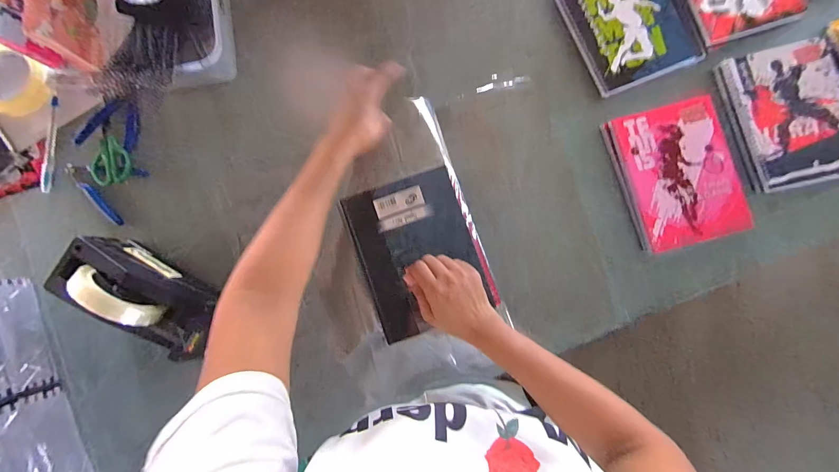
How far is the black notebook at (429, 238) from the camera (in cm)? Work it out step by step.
Edge pixels: (377, 187), (429, 329)
Physical size ≈ 19.6 cm
Size in the image = √((429 - 377)² + (329 - 187)²) = 151 px
Focal length ≈ 350 px
Depth = focal length · physical size / size in the image = 350 · 19.6 / 151 = 45.4 cm
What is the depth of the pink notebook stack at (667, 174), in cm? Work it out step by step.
Edge pixels: (655, 107), (703, 242)
Physical size ≈ 20.0 cm
Size in the image = √((703 - 655)² + (242 - 107)²) = 143 px
Depth = focal length · physical size / size in the image = 350 · 20.0 / 143 = 49.0 cm
